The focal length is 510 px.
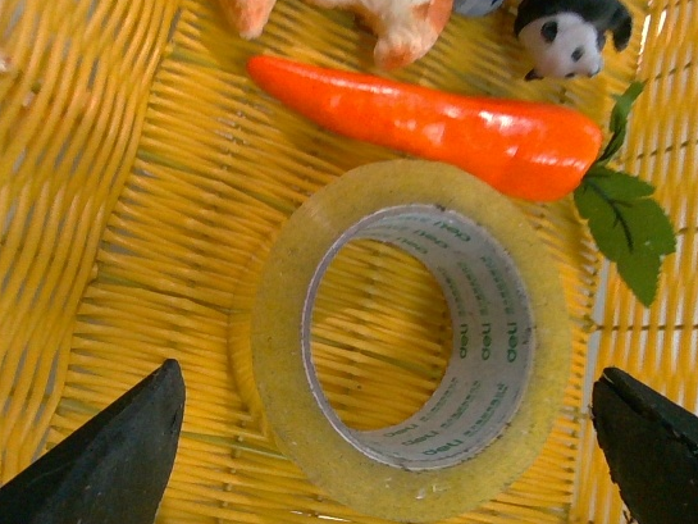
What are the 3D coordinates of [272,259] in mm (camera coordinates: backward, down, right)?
(-142, -1, -21)

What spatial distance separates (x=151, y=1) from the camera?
175 mm

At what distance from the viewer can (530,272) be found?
171mm

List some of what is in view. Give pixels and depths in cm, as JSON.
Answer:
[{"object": "yellow basket", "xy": [55, 217], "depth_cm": 14.8}, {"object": "tape", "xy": [272, 343], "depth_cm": 13.8}]

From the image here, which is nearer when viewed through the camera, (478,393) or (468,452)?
(468,452)

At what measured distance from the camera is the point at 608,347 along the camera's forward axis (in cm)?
23.3

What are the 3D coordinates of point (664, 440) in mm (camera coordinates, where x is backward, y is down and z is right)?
(-81, 28, 50)

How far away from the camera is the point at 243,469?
6.92 inches

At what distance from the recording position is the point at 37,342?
14.8 centimetres

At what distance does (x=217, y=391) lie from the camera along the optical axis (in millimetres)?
176

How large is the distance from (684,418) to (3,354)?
159 mm

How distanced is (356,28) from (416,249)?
0.317 feet

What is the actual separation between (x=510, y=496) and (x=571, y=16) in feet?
0.659

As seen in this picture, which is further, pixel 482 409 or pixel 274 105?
pixel 274 105

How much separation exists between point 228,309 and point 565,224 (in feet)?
0.522

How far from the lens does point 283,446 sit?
0.451 feet

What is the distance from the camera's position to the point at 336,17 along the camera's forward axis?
0.213m

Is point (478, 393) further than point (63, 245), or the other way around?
point (478, 393)
